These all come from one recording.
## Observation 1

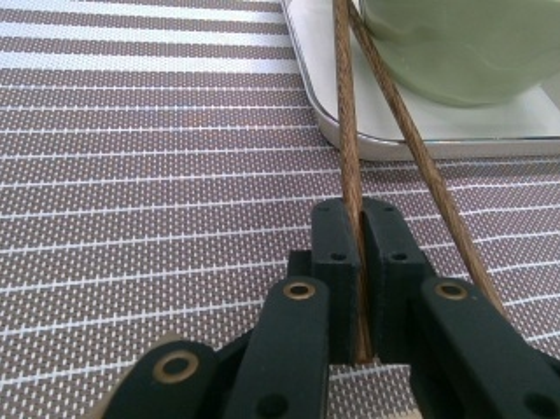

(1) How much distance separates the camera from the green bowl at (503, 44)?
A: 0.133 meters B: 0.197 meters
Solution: A
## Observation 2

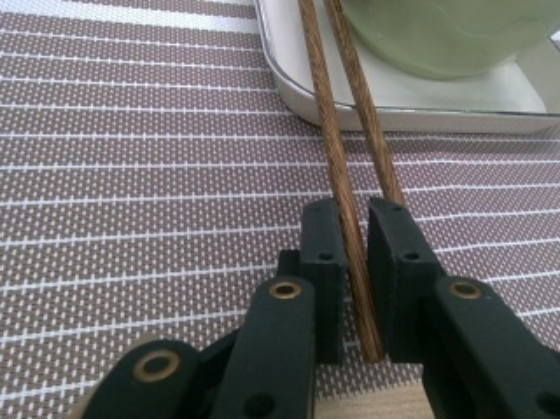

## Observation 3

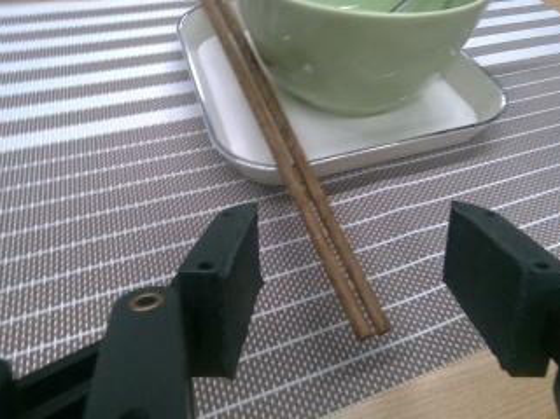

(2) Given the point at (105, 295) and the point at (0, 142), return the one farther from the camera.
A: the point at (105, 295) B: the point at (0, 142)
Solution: B
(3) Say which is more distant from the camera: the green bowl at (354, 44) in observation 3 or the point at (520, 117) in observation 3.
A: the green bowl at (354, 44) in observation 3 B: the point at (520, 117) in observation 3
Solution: B
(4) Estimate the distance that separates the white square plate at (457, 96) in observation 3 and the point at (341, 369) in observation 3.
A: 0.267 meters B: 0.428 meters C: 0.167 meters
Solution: C
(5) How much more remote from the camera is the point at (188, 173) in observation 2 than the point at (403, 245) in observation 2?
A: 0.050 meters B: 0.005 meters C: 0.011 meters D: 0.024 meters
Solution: A
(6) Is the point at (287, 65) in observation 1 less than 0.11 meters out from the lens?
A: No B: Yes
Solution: A
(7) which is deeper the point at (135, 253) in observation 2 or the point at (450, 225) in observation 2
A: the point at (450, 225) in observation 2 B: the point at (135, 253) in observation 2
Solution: A
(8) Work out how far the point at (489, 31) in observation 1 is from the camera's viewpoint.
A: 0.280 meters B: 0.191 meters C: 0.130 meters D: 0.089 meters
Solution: C
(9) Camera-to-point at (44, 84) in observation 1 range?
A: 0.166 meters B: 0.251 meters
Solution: A
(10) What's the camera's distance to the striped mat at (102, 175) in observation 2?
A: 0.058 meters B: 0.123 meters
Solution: B
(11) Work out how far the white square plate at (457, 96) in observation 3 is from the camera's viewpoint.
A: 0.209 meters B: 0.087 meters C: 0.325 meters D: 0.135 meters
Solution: A
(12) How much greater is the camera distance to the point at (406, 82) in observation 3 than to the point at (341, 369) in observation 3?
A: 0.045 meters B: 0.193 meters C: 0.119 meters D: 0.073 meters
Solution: A
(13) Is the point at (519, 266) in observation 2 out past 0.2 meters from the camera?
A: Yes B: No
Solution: B
